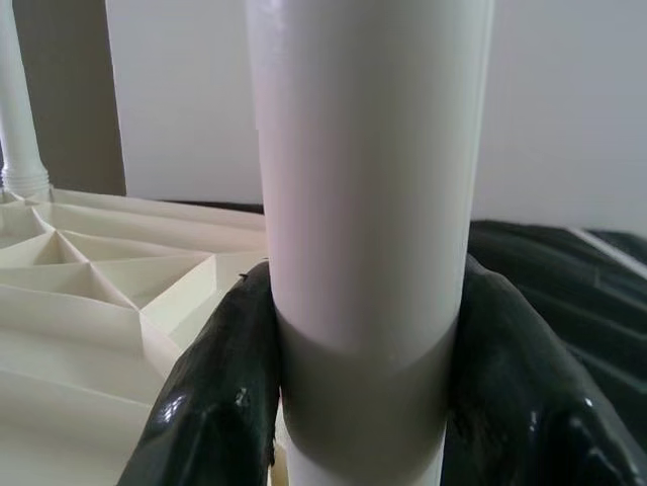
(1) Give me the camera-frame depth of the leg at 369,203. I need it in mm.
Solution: 58 millimeters from the camera.
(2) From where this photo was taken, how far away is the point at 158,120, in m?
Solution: The point at 158,120 sits about 0.549 meters away.
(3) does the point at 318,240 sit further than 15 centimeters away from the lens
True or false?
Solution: False.
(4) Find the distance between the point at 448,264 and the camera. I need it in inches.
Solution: It's 2.5 inches away.
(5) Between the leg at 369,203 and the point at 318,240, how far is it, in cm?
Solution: ~1.0 centimeters
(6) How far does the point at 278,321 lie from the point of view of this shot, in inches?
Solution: About 2.8 inches from the camera.
